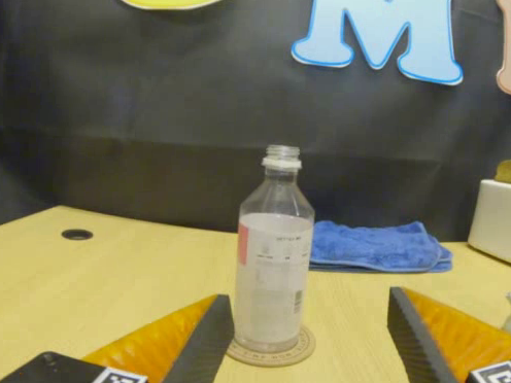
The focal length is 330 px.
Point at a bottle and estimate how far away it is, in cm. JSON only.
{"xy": [274, 231], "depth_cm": 25.1}
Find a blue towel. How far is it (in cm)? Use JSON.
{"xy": [398, 249], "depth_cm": 54.6}
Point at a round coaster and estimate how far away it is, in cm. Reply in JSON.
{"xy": [251, 357], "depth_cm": 24.5}
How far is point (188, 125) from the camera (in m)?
0.607
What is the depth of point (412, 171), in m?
0.669
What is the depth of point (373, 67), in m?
0.641
